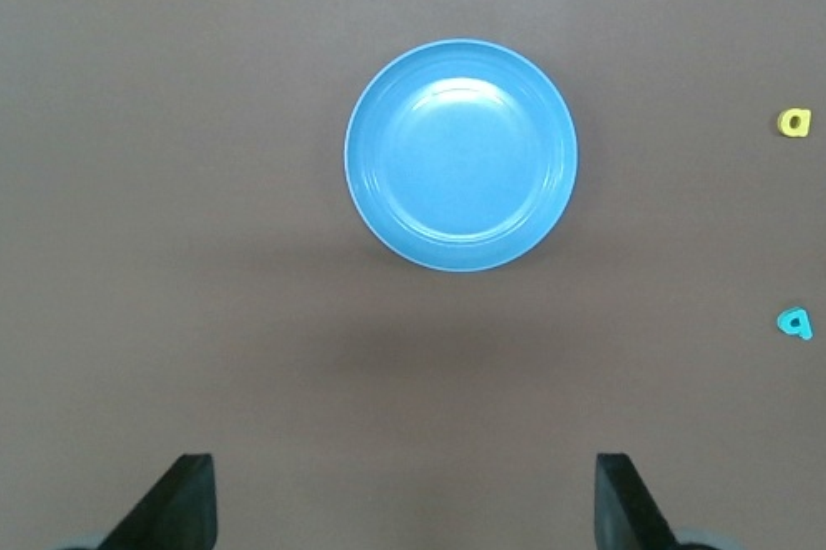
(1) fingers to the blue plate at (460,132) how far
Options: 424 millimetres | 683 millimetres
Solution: 424 millimetres
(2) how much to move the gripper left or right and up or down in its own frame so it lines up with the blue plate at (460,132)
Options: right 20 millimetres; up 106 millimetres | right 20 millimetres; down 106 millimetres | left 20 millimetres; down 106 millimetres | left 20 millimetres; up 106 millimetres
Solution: right 20 millimetres; up 106 millimetres
